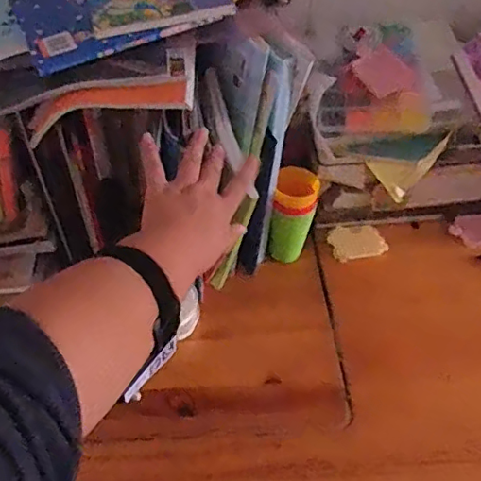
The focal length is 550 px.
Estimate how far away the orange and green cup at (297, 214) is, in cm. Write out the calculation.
Endpoints: (302, 168), (281, 263)
Physical size ≈ 12.8 cm
Size in the image = √((302 − 281)² + (263 − 168)²) = 97 px
Distance from the camera = focal length × physical size / size in the image = 550 × 12.8 / 97 = 72.6 cm
